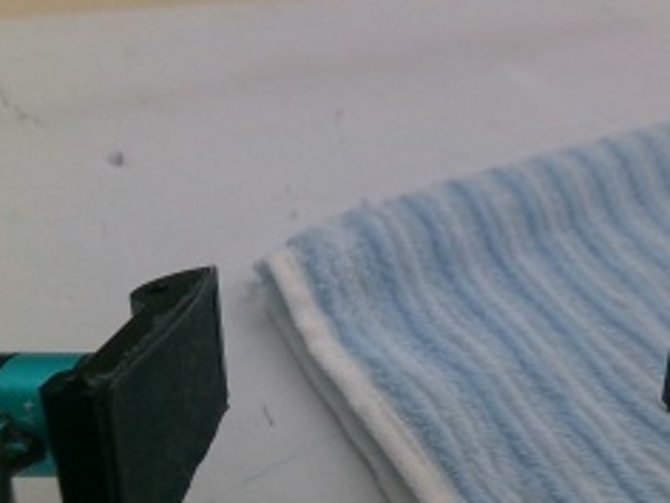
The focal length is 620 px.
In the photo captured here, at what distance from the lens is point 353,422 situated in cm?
15.1

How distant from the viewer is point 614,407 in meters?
0.166

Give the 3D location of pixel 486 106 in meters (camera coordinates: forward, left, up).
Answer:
(0.267, -0.067, 0.063)

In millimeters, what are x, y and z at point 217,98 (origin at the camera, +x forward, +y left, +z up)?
(237, 43, 57)

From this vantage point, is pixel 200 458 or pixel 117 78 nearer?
pixel 200 458

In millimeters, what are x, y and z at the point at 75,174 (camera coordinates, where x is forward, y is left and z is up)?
(196, 79, 23)

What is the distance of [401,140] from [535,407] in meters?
0.117

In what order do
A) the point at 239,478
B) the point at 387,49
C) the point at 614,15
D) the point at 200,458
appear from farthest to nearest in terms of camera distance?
the point at 614,15 > the point at 387,49 > the point at 239,478 > the point at 200,458

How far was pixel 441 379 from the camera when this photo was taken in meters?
0.164

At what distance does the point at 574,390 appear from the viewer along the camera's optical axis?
168mm

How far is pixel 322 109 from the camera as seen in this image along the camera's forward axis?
24.3cm

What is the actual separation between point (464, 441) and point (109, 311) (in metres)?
0.097

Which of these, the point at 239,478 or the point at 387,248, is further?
the point at 387,248

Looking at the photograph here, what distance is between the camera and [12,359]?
82 mm

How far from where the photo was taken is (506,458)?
0.150 m

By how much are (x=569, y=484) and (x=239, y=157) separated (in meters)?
0.144

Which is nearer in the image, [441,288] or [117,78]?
[441,288]

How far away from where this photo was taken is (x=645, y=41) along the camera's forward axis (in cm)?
35.3

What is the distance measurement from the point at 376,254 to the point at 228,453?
0.075 m

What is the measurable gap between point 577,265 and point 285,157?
108 mm

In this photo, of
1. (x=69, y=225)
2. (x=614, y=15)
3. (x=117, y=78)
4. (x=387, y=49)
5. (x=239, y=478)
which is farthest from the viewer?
(x=614, y=15)

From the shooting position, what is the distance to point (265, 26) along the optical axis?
0.920 ft

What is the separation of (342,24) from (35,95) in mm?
140
